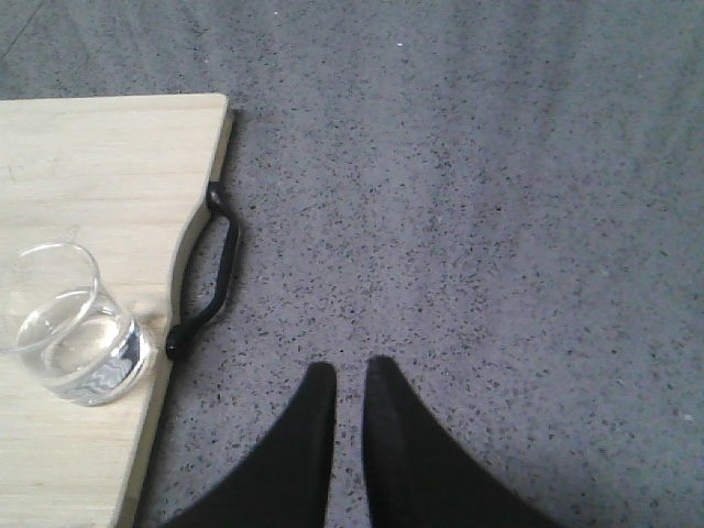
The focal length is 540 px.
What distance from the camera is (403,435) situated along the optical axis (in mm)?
86

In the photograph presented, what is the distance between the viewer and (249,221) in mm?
324

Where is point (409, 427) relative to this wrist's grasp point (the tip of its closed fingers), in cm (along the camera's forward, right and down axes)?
(-3.0, 0.8, -0.4)

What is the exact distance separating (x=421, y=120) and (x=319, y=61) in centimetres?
10.7

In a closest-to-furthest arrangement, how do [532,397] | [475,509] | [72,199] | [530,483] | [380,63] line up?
[475,509] < [530,483] < [532,397] < [72,199] < [380,63]

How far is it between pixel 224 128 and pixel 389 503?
1.030ft

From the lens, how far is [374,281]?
292 mm

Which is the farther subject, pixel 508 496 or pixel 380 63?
pixel 380 63

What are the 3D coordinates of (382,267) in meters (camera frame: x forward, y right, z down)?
(0.297, 0.014, 0.009)

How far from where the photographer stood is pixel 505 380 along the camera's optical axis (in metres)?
0.254

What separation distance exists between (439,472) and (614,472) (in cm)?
19.1

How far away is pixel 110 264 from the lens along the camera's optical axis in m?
0.287

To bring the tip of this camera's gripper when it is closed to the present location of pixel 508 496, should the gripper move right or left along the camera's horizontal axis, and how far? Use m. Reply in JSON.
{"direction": "right", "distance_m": 0.019}

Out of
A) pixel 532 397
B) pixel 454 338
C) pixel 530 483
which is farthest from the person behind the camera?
pixel 454 338

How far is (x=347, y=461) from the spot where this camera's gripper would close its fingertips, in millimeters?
132

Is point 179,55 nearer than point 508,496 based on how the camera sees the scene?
No

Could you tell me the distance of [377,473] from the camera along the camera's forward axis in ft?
0.313

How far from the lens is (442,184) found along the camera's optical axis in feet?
1.097

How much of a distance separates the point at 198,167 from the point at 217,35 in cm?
18.1

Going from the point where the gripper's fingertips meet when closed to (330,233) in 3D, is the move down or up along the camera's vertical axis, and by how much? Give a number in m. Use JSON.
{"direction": "up", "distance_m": 0.043}

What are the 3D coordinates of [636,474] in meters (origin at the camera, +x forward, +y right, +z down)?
(0.226, 0.116, 0.092)

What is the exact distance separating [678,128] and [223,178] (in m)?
0.296

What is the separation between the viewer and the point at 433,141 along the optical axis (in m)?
0.359

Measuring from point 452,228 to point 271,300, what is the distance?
112 mm

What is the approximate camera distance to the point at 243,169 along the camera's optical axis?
352 millimetres

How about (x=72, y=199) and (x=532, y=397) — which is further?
(x=72, y=199)

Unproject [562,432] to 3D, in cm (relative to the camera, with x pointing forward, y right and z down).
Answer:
(23.8, 9.0, 7.9)
